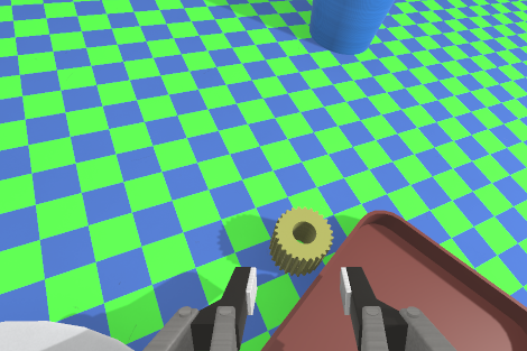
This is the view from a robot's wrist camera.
Prompt: whats the distance gripper tips -> pixel (428, 253)
Roughly is fine.
Response: About 86 mm.

Prompt: What direction, left or right, puts the gripper in line with the tray at (401, 276)?
Response: Right.

Prompt: Side offset from my fingertips to the gear at (304, 232)? Roughly is fine.
Response: Right 3 mm.

Prompt: Along the approach direction, how far is the gear at (304, 232) past the fingertips? Roughly is fine.
Response: About 30 mm.

